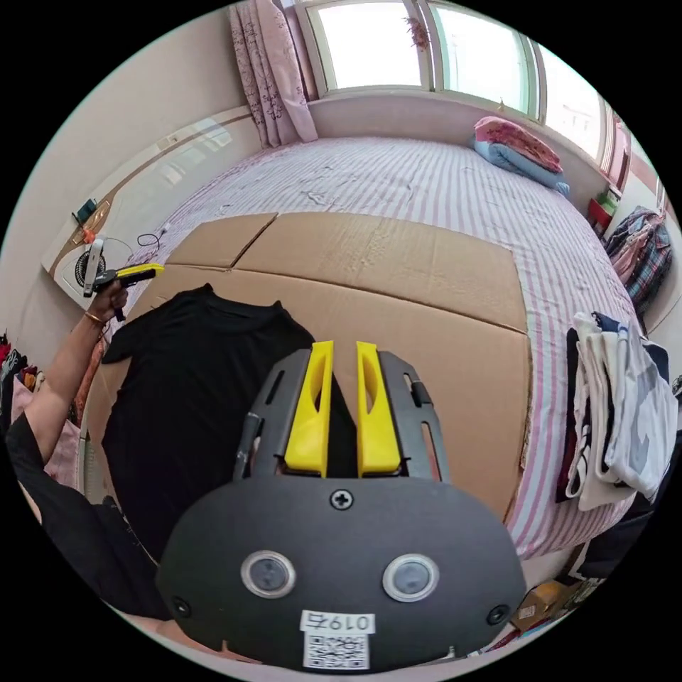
Q: The spot at 420,253 is it farther from camera than the spot at 381,171?
A: no
Q: The spot at 519,334 is it farther from camera than the spot at 244,295?
A: no
Q: The spot at 365,264 is it farther from camera than the spot at 363,317?
A: yes
Q: Depth of the spot at 350,356 from the viewer? Report lengths in metres.
A: 0.380 m
